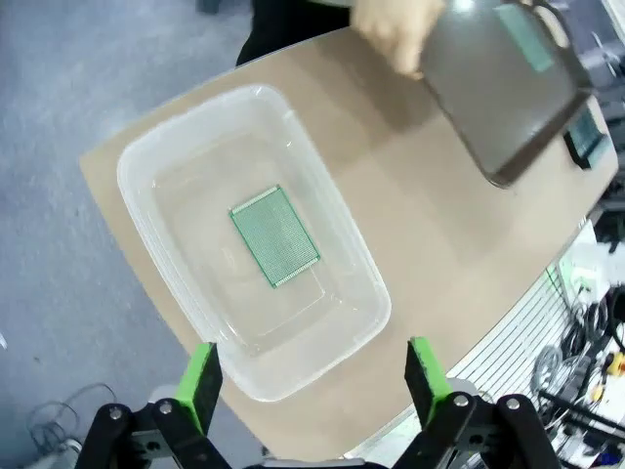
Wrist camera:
Between the point at 216,426 and the point at 370,422, the one lying at greater depth is the point at 216,426.
The range from the camera to the box near 376,294 is 417 millimeters.
Of the point at 71,240 and the point at 352,102, the one with the larger depth is the point at 71,240.
Comparing the point at 259,227 and the point at 131,298, the more distant object is the point at 131,298.
The box near 376,294 lies at a distance from the point at 282,284 of about 133 millimeters.
